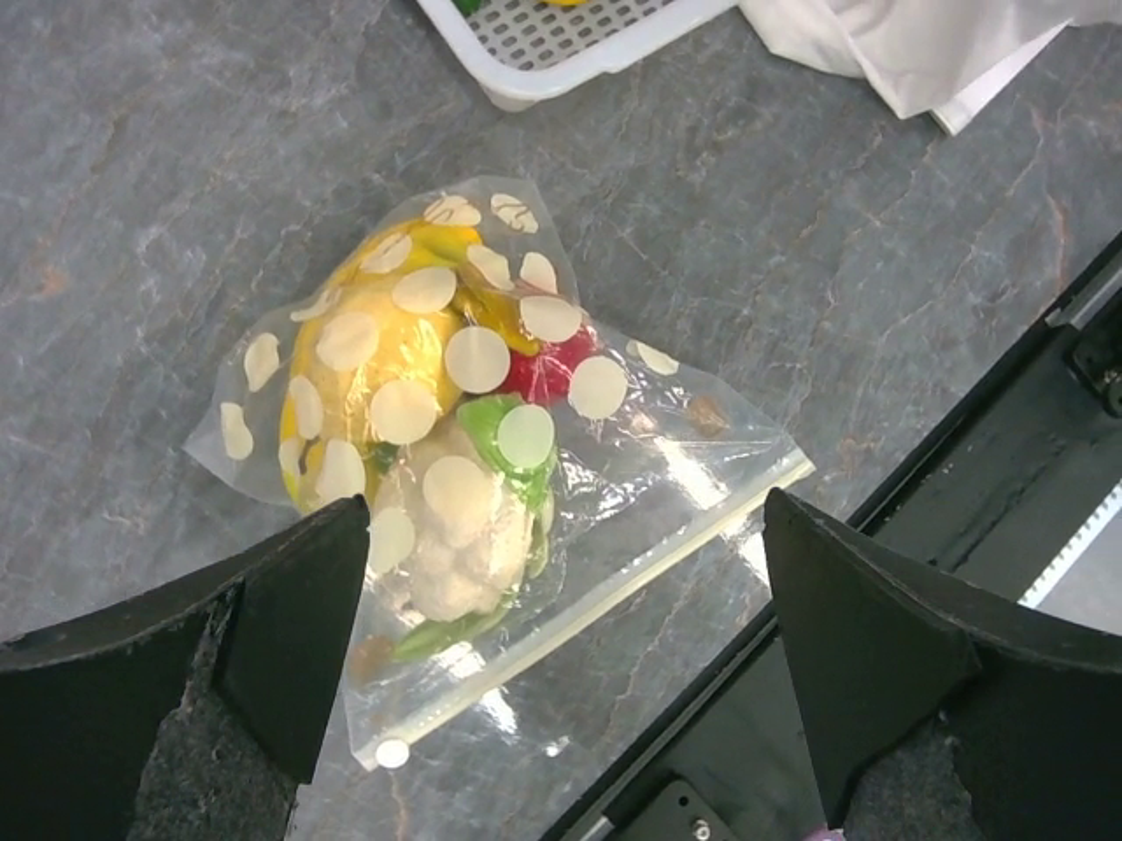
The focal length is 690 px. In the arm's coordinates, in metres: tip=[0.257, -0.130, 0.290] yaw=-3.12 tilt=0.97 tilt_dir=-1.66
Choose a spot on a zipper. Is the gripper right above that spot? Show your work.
Zipper: at (596, 605)
Going straight down, the gripper lands at: (509, 495)
Offset right in the picture: about 0.044 m
Offset up in the picture: about -0.053 m
Picture right, in the arm's axes = (cos(yaw), sin(yaw)) = (cos(-3.12), sin(-3.12)) = (-1.000, -0.022)
Picture up, in the arm's axes = (-sin(yaw), cos(yaw)) = (0.022, -1.000)
Move = offset right * picture right + offset up * picture up = 0.044 * (-1.000, -0.022) + (-0.053) * (0.022, -1.000) = (-0.045, 0.052) m
New position = tip + move = (0.257, -0.130) + (-0.045, 0.052) = (0.212, -0.078) m
Distance to move = sqrt((-0.045)^2 + 0.052^2) = 0.069 m
Lined up (within 0.02 m)? 0.069 >= 0.02, so no
